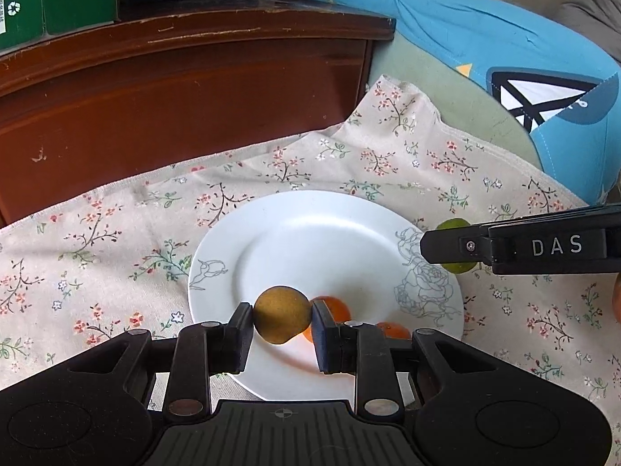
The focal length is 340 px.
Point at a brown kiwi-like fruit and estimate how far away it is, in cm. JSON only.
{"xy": [282, 311], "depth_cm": 14.1}
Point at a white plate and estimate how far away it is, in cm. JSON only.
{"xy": [347, 248], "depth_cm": 27.4}
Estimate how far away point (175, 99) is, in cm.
27.8
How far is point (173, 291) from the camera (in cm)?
22.8
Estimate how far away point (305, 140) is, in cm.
38.5
